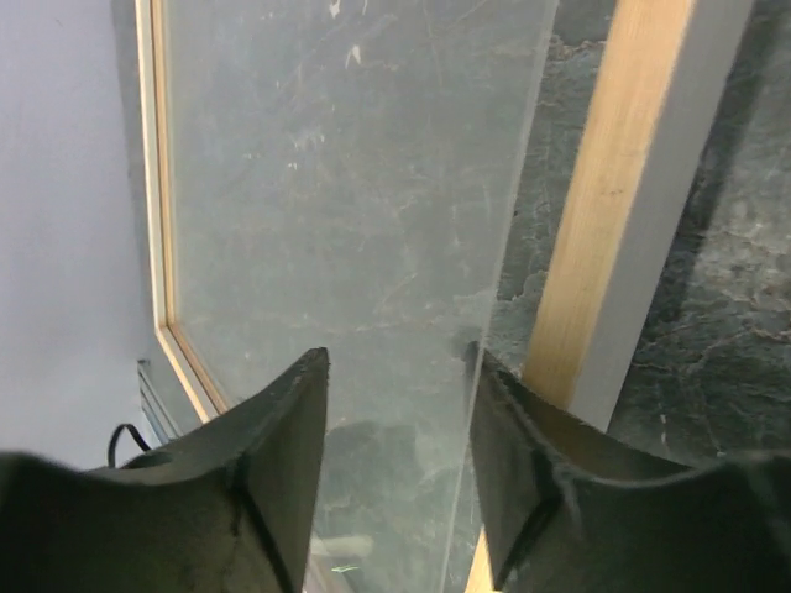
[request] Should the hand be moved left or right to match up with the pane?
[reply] left
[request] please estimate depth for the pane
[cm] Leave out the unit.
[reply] 21.1
